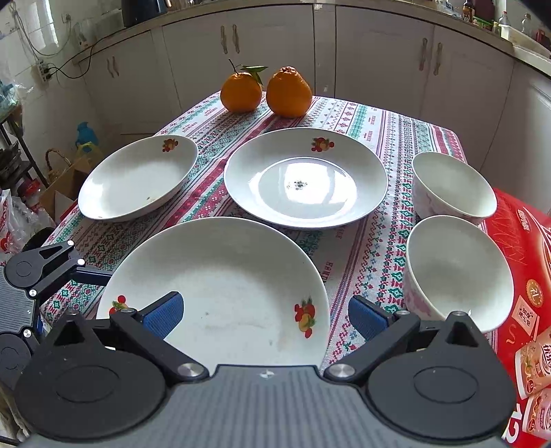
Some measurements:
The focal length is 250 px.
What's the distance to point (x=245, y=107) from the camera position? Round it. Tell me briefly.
44 centimetres from the camera.
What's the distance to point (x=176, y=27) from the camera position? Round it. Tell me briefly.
87 centimetres from the camera.
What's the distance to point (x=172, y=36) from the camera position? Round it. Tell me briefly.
91 centimetres from the camera.
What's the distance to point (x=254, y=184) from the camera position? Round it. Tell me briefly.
30 centimetres from the camera.
